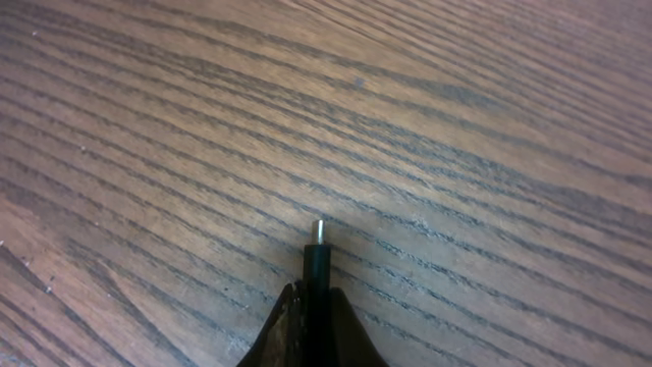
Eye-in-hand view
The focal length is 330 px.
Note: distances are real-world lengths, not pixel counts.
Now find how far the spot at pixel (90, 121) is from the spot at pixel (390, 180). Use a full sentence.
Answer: The distance from the spot at pixel (390, 180) to the spot at pixel (90, 121) is 11.2 centimeters.
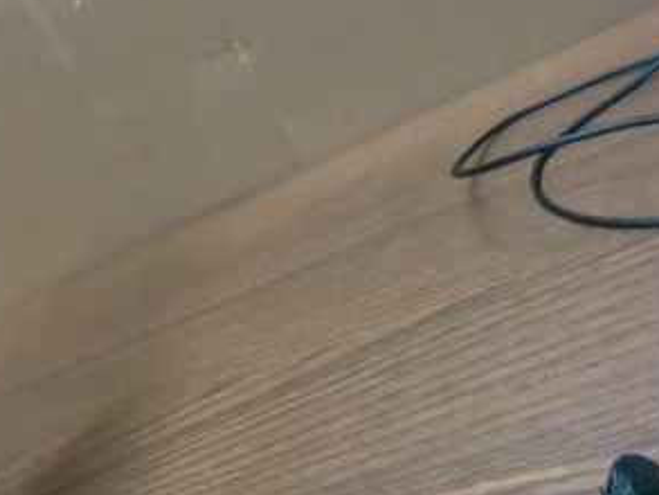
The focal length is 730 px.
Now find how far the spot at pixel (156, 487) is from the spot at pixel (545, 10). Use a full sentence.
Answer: The distance from the spot at pixel (545, 10) to the spot at pixel (156, 487) is 44.1 centimeters.
